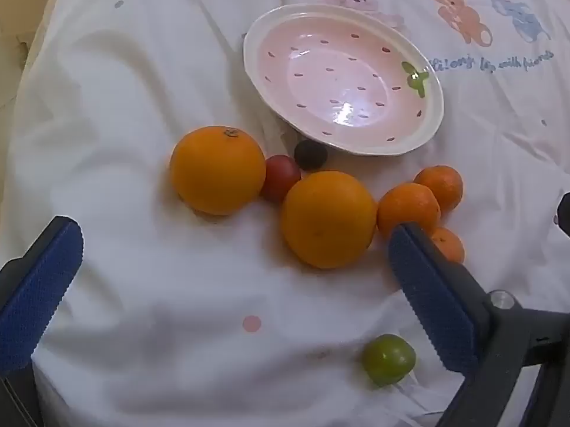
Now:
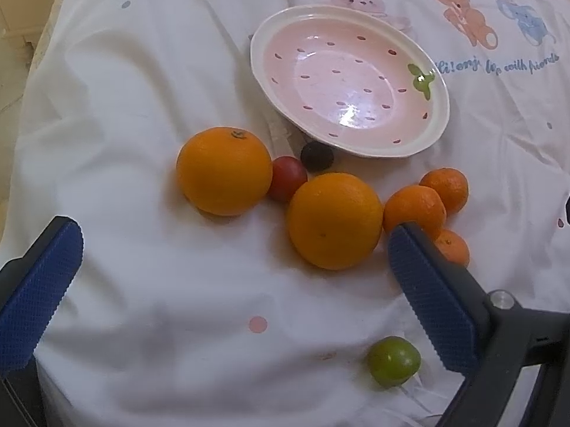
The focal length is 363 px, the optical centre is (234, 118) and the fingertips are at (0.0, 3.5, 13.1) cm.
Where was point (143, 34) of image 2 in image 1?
[137, 33]
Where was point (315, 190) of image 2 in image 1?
[310, 189]
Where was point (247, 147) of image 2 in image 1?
[240, 146]
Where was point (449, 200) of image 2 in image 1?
[443, 198]
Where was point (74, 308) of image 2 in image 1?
[70, 309]
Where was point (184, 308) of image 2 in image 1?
[181, 309]
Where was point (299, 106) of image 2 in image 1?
[293, 104]
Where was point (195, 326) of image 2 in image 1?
[193, 327]
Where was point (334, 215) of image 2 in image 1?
[329, 214]
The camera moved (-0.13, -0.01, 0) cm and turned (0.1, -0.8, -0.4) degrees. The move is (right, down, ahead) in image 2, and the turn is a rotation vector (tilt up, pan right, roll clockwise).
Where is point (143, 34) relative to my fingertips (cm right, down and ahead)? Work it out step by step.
Same point in image 1: (137, 33)
Lens distortion: small
Without the rotation = (137, 33) rotated by (-0.1, 0.8, 0.4) degrees = (143, 33)
Parallax in y = 33 − 34 = -1 px, too small to triangulate
Estimated depth ≈ 31.1 cm
Right of the camera ≈ -8.1 cm
Down from the camera ≈ -7.5 cm
From the fingertips = (right, down, depth) − fingertips = (-8.1, -7.5, 31.1) − (0.0, 3.5, 13.1) = (-8.1, -11.0, 18.0) cm
Between the fingers? no
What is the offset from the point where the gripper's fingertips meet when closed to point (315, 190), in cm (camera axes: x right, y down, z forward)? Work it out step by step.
Same point in image 1: (310, 189)
Lens distortion: small
Without the rotation = (310, 189) rotated by (-0.1, 0.8, 0.4) degrees = (315, 190)
Parallax in x = 315 − 315 = 0 px, too small to triangulate
Estimated depth ≈ 22.0 cm
Right of the camera ≈ 5.1 cm
Down from the camera ≈ 4.5 cm
From the fingertips = (right, down, depth) − fingertips = (5.1, 4.5, 22.0) − (0.0, 3.5, 13.1) = (5.1, 1.0, 8.9) cm
Between the fingers? no
